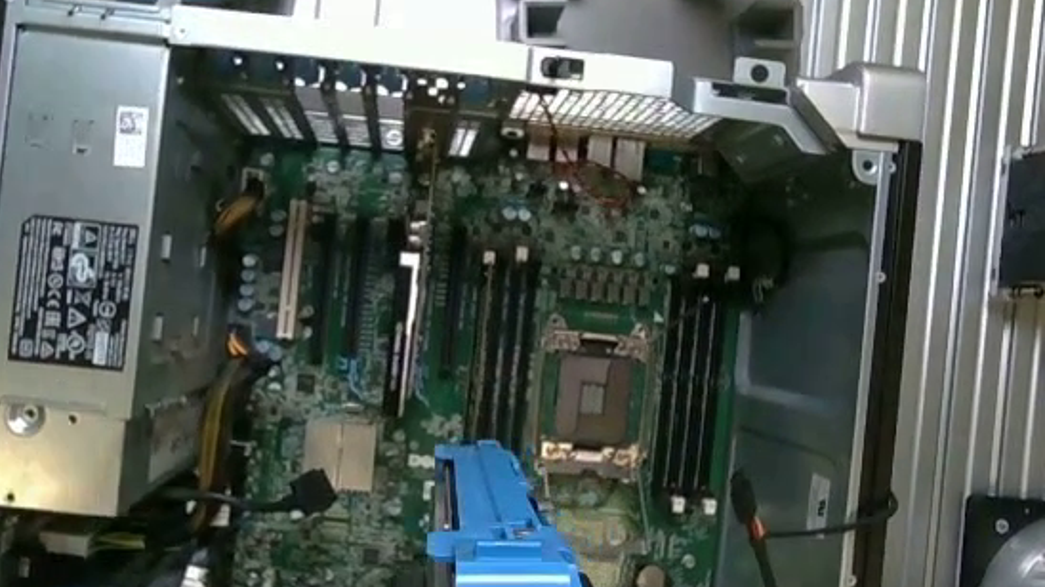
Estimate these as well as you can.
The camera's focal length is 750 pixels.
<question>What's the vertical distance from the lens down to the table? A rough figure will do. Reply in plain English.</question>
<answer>The camera is at 50 centimetres.</answer>
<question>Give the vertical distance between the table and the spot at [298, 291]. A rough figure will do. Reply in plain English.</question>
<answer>Its height is 3 centimetres.</answer>
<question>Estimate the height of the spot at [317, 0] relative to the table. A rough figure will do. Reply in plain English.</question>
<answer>It's 0 centimetres up.</answer>
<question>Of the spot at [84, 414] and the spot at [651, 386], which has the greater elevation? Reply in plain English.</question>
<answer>It's the spot at [84, 414].</answer>
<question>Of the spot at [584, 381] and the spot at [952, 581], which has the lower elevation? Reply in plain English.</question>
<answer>It's the spot at [952, 581].</answer>
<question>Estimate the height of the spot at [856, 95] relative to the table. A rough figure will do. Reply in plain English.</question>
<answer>It's 17 centimetres up.</answer>
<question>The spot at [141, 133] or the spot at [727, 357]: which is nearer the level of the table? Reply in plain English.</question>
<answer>It's the spot at [727, 357].</answer>
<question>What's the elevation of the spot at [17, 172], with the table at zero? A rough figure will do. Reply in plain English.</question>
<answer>It's 17 centimetres up.</answer>
